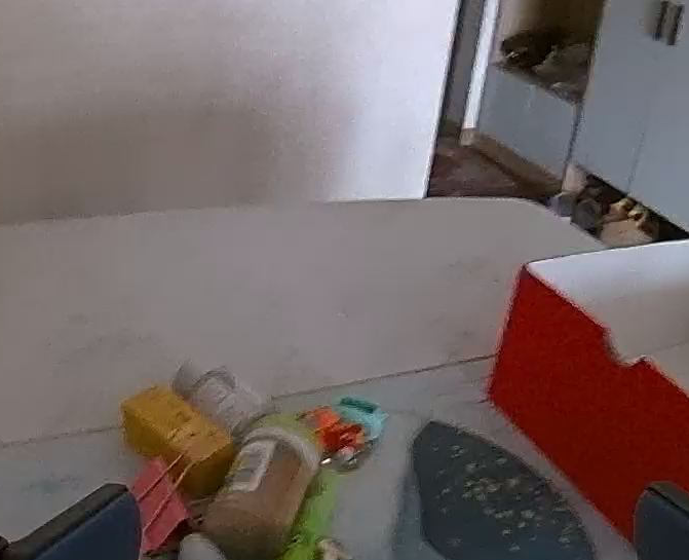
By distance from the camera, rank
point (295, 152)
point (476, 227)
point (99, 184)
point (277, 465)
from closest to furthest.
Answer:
point (277, 465)
point (476, 227)
point (99, 184)
point (295, 152)

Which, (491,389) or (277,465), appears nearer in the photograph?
(277,465)

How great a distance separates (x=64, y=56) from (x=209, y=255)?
0.695 metres

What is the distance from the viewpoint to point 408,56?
1431 millimetres

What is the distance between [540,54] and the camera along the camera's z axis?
2.965 meters

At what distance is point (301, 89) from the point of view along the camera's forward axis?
1.367m

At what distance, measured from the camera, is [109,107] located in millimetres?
1222

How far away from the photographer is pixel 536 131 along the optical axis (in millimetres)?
2925

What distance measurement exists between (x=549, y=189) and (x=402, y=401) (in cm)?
253.4

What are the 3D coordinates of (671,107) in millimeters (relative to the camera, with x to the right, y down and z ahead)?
(1052, -569, 2291)

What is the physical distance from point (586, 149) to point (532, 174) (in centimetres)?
33.0

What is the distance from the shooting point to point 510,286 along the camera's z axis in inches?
26.34

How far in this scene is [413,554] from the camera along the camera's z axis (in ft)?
1.278

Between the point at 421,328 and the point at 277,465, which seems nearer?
the point at 277,465

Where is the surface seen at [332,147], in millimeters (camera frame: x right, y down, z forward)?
(-25, -253, 1455)

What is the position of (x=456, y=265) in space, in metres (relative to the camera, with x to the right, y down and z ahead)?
(0.101, -0.013, 0.687)

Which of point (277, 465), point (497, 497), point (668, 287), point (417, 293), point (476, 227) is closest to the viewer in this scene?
point (277, 465)

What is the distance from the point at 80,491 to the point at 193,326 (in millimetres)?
180

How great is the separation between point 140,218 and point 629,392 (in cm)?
46.0

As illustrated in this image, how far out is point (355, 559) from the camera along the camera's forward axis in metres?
0.382

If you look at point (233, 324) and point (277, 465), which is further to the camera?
point (233, 324)

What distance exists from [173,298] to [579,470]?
12.71 inches

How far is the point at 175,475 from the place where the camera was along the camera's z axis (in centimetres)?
39.3
